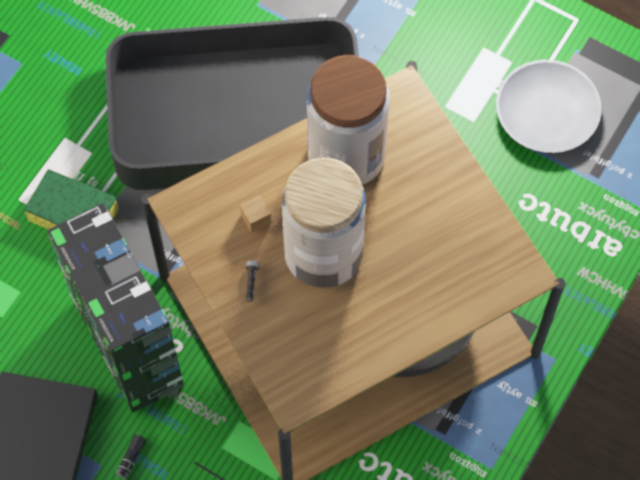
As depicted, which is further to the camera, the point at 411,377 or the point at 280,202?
the point at 411,377

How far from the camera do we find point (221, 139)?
2.02 meters

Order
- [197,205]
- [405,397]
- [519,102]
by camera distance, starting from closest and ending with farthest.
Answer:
[197,205]
[405,397]
[519,102]

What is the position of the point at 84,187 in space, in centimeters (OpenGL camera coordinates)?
(-27.8, 6.2, -196.4)

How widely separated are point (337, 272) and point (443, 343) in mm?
131

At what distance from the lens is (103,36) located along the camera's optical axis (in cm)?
208.5

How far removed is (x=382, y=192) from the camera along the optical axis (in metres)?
1.76

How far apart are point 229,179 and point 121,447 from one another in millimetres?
340

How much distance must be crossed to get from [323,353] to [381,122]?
0.791 ft

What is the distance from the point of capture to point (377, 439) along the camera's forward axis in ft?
6.13

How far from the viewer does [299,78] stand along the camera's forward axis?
2.06m

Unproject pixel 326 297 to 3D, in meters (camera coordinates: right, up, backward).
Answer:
(0.007, -0.059, -1.711)

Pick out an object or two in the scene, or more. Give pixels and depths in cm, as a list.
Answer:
- box [117, 306]: 171.6 cm
- battery [130, 456]: 185.1 cm

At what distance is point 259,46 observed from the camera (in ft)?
6.79

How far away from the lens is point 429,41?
2.08 metres

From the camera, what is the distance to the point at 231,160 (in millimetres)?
1775

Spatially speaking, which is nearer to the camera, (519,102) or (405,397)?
(405,397)

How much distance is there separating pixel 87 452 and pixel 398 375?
14.21 inches
